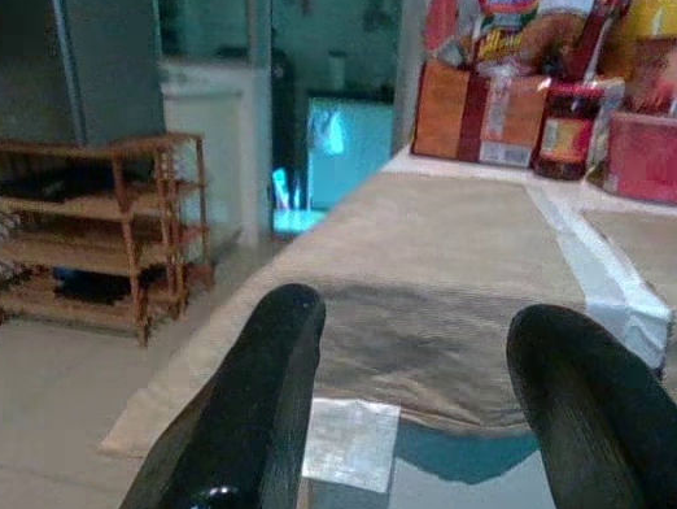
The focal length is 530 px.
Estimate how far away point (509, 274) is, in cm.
31.2
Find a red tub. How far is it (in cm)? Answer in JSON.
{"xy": [667, 153], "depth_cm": 50.9}
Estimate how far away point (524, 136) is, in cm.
66.2
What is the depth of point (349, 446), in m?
0.325
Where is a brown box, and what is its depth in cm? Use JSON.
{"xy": [479, 109], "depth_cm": 66.4}
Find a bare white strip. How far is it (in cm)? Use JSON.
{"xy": [595, 265], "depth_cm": 33.9}
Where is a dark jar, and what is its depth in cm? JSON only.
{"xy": [564, 127], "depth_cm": 60.7}
